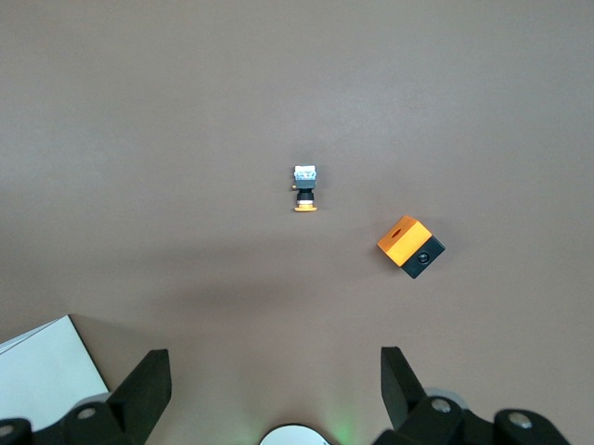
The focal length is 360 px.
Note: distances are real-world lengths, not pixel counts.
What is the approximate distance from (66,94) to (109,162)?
0.436 ft

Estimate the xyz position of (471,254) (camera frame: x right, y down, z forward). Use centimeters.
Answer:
(30.9, 5.5, 63.9)

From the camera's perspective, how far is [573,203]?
2.036 ft

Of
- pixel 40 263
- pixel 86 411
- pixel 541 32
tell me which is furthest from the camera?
pixel 40 263

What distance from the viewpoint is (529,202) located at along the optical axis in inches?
24.48

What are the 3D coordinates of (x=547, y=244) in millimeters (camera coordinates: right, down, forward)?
(441, 36, 633)

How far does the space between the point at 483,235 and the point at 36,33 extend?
2.736ft

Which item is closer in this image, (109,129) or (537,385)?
(109,129)

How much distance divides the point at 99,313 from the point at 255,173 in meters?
0.393

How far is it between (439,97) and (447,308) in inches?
14.67

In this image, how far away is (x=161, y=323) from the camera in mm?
666

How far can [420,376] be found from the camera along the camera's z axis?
26.66 inches

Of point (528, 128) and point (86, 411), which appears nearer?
point (86, 411)

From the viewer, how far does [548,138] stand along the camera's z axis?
0.605m

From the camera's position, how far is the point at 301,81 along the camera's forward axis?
23.53 inches

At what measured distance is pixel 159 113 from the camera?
24.03 inches

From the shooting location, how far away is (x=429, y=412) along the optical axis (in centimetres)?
10.2

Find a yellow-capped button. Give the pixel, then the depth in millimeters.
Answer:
[303, 190], 602 millimeters
